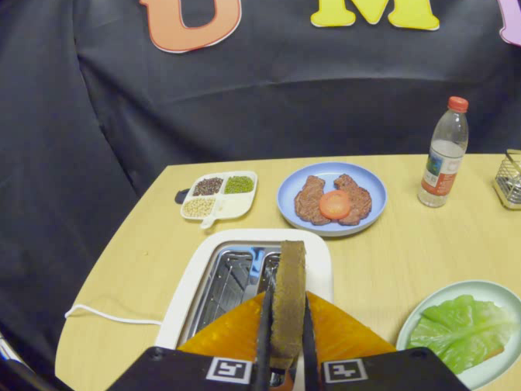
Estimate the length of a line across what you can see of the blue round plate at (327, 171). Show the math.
Real size ≈ 20.9 cm
Edges: (277, 199), (386, 199)
Size in pixels = 386 - 277 = 109 px
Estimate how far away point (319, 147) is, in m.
0.737
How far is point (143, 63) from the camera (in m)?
0.547
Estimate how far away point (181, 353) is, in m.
0.060
